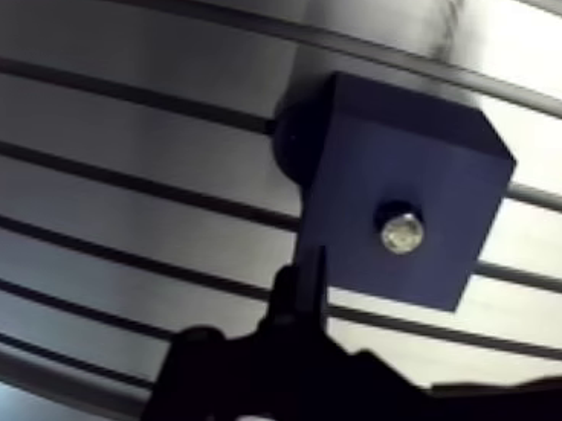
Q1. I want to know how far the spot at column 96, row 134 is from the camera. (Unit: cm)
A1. Depth: 30.5 centimeters.

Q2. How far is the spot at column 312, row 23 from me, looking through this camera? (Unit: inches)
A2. 10.5 inches, roughly.

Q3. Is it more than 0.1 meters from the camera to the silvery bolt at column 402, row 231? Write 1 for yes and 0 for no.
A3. 1

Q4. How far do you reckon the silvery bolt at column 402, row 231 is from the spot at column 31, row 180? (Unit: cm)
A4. It's about 22.0 centimeters.

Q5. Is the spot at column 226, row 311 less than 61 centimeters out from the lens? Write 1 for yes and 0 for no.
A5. 1

